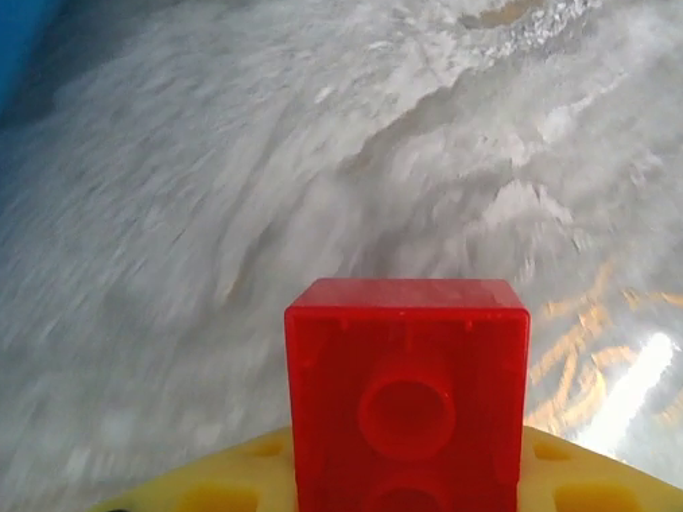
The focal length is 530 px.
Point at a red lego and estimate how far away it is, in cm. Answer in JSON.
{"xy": [408, 368], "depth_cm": 6.8}
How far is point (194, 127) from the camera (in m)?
0.116
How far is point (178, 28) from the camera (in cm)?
11.3
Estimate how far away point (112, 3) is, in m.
0.113
